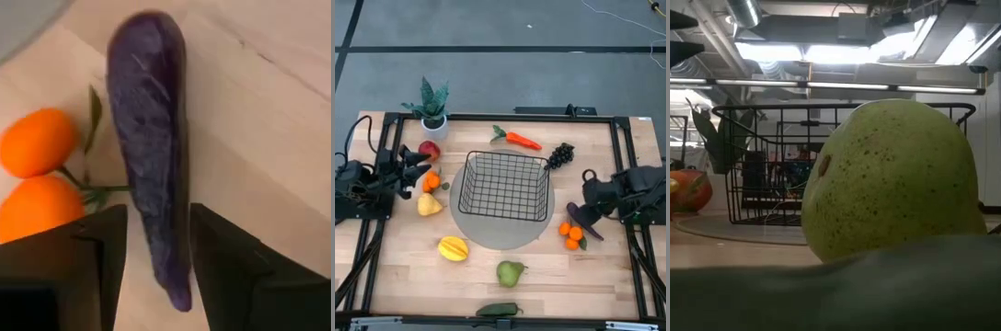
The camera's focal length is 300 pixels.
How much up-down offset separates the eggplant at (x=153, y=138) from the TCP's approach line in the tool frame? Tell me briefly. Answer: Moving 23 millimeters up aligns it.
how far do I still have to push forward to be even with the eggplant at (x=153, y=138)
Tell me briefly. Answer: 26 millimeters in the pointing direction.
